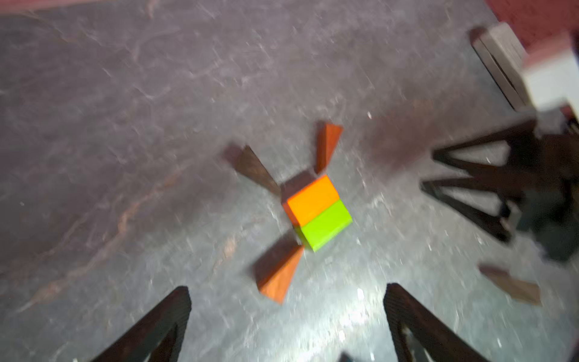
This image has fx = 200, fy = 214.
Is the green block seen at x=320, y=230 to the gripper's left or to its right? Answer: It's right for the green block seen at x=320, y=230.
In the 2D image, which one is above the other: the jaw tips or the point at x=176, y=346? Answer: The jaw tips appear above the point at x=176, y=346 in the 2D image.
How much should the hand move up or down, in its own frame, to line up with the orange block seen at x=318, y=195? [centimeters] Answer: Shift 3.5 centimeters down.
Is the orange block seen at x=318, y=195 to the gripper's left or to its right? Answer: It's right for the orange block seen at x=318, y=195.
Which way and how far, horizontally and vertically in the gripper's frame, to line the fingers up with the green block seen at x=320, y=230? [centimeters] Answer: Go 3.8 centimeters right and 6.4 centimeters down.
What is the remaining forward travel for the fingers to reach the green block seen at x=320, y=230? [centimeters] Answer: Still 11.9 centimeters.
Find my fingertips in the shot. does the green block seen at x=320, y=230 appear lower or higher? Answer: The green block seen at x=320, y=230 is higher in the shot.
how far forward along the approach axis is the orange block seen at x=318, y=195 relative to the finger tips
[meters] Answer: 0.143 meters from the fingertips.
